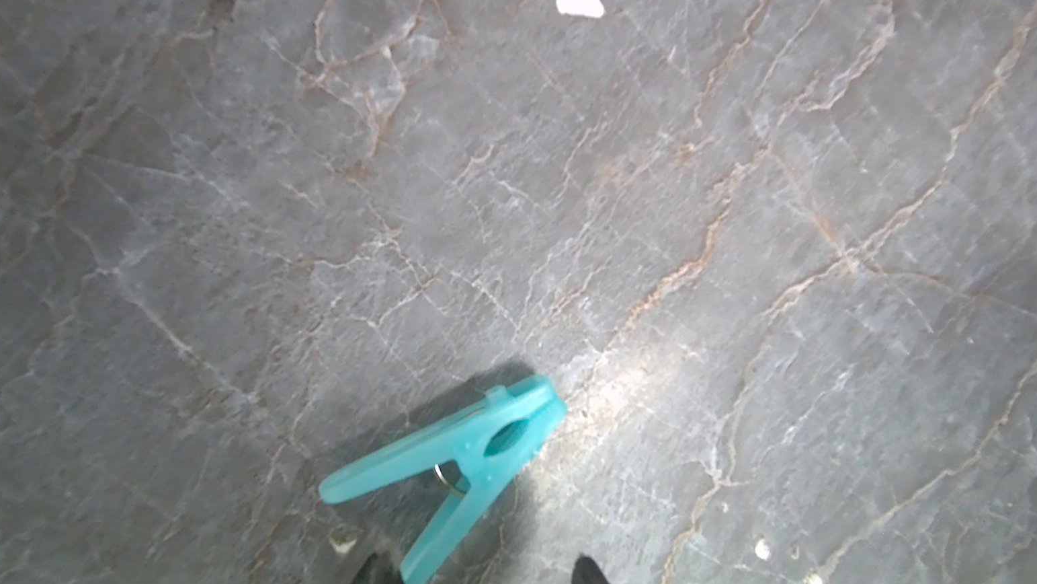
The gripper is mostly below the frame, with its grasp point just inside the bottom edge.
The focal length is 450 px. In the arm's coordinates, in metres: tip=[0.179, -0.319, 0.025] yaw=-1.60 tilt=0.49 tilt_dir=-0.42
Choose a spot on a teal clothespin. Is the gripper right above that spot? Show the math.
Teal clothespin: at (474, 442)
Going straight down, the gripper lands at: (463, 539)
Gap right in the picture ≈ 0.001 m
Gap up in the picture ≈ 0.025 m
Picture right, in the arm's axes = (cos(yaw), sin(yaw)) = (cos(-1.60), sin(-1.60)) = (-0.029, -1.000)
Picture up, in the arm's axes = (-sin(yaw), cos(yaw)) = (1.000, -0.029)
Move = gap right × picture right + gap up × picture up = 0.001 × (-0.029, -1.000) + 0.025 × (1.000, -0.029) = (0.025, -0.002) m
Goal = tip + move = (0.179, -0.319) + (0.025, -0.002) = (0.204, -0.321) m
Distance to move = √(0.025² + (-0.002)²) = 0.025 m
Lined up (within 0.02 m)? 0.025 ≥ 0.02, so no
